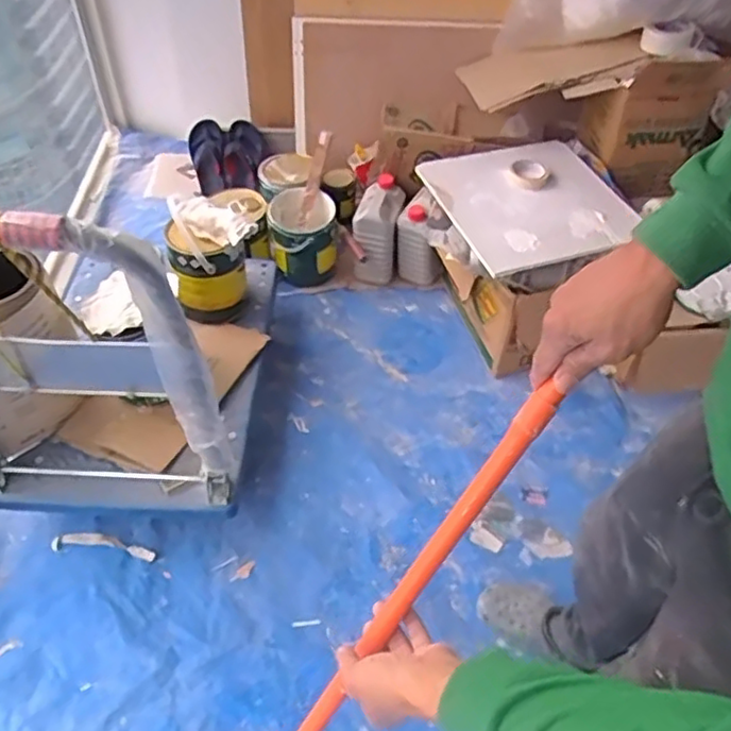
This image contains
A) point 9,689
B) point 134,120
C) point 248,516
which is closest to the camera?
point 9,689

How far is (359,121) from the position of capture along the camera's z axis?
1.81 m

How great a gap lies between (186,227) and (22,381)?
458 mm

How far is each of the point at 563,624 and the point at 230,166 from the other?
4.513ft

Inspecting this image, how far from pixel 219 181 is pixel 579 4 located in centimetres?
98.1

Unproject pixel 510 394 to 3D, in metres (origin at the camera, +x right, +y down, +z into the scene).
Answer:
(0.311, 0.063, 1.472)

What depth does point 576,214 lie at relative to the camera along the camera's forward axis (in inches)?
57.44

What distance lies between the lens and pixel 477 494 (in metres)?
0.56

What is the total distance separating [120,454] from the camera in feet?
4.10

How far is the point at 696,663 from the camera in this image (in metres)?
0.52

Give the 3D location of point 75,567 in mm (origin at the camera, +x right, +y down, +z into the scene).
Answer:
(-534, 373, 1265)

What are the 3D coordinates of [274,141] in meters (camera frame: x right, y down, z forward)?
(-0.241, -0.593, 1.819)

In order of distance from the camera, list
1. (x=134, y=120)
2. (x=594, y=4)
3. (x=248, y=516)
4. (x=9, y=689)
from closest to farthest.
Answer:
1. (x=9, y=689)
2. (x=248, y=516)
3. (x=594, y=4)
4. (x=134, y=120)

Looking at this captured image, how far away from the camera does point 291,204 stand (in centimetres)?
171.5

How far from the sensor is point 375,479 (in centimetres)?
141.3

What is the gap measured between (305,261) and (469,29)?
71.9 centimetres

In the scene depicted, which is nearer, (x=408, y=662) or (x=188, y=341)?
(x=408, y=662)

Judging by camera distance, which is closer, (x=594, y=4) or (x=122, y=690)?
(x=122, y=690)

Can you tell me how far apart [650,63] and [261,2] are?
0.93 m

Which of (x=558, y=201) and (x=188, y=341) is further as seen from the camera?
(x=558, y=201)

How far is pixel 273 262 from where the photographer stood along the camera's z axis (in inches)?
62.74

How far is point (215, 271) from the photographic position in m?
1.37

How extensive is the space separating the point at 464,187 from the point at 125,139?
3.523 feet
